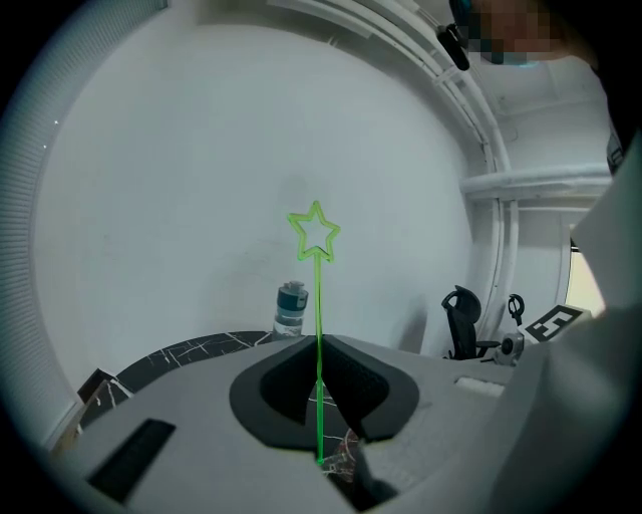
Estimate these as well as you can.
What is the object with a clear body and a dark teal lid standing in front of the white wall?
The object is a drinking bottle.

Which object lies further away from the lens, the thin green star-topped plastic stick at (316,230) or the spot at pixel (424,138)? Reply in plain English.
The spot at pixel (424,138) is the more distant one.

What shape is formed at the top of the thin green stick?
A five-pointed star outline

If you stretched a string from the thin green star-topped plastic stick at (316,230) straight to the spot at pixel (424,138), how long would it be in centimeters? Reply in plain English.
That's roughly 125.6 centimeters.

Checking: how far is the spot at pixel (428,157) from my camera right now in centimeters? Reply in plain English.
About 92.5 centimeters.

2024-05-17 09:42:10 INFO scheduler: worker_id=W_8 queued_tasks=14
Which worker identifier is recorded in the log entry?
The recorded worker identifier is W_8.

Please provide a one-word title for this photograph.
Workspace

